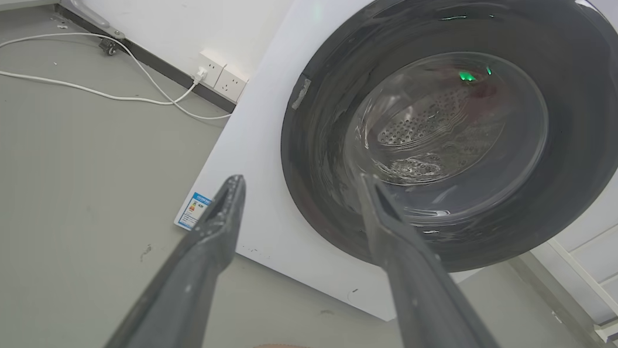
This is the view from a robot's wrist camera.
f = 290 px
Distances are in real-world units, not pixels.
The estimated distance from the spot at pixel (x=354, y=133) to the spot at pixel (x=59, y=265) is 0.581 m.
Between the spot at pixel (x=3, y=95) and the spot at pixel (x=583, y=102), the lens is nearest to the spot at pixel (x=583, y=102).
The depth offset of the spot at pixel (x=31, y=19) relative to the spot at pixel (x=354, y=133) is 0.425 m.
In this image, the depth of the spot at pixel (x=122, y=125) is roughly 0.826 m.
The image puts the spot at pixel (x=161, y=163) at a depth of 0.812 m.
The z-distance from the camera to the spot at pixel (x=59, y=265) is 0.511 m.
